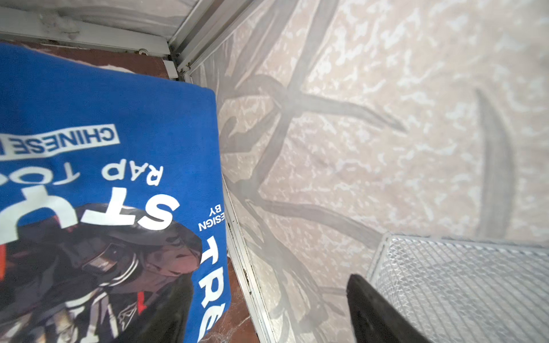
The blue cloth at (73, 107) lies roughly 6 in from the fingertips.
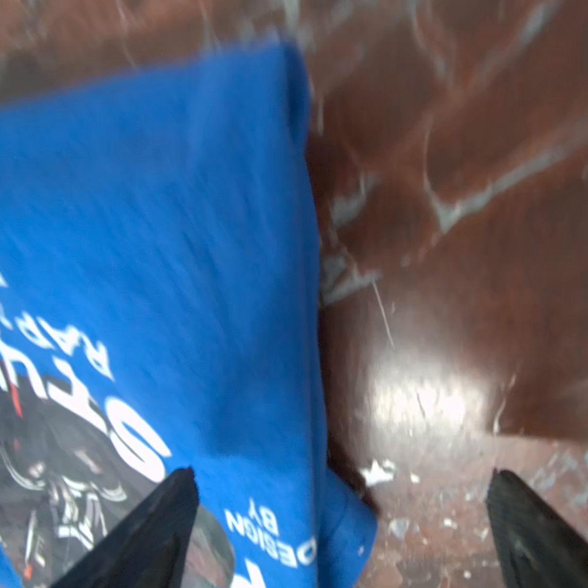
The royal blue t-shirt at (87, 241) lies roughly 3 in from the fingertips.
